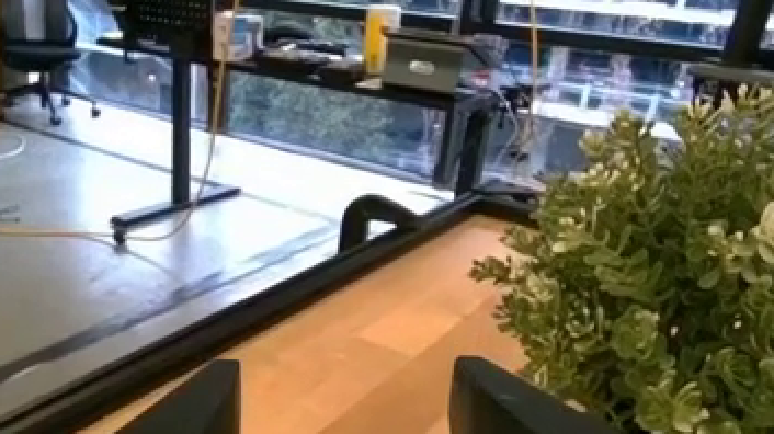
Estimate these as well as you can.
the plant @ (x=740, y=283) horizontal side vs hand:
right
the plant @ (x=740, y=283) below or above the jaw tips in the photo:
above
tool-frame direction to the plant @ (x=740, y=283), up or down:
down
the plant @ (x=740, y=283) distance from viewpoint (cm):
23.7
